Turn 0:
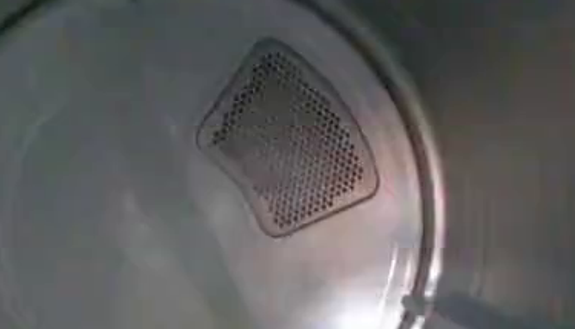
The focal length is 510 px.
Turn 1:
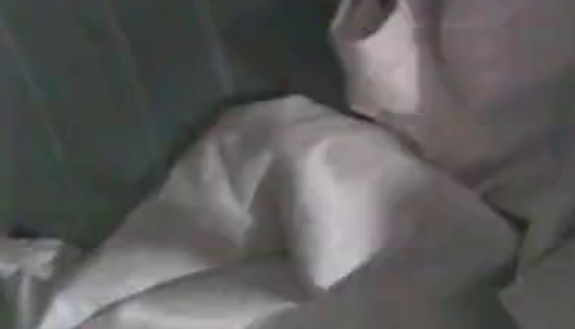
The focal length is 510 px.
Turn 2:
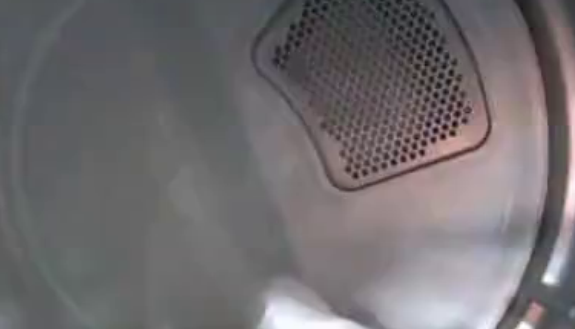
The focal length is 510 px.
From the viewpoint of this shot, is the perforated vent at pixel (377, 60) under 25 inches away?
yes
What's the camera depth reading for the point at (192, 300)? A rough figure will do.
roughly 19 inches
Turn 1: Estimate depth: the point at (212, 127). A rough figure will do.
roughly 18 inches
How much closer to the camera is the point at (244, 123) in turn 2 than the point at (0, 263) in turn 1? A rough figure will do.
6 inches
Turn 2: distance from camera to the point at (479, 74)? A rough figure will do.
roughly 18 inches
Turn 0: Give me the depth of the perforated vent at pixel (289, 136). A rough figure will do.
roughly 24 inches
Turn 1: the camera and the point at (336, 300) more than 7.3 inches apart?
yes
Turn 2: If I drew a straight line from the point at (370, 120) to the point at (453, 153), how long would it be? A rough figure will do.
roughly 3 inches
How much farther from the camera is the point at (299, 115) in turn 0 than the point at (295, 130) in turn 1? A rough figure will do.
8 inches
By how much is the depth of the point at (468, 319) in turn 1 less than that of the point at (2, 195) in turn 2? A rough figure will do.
3 inches
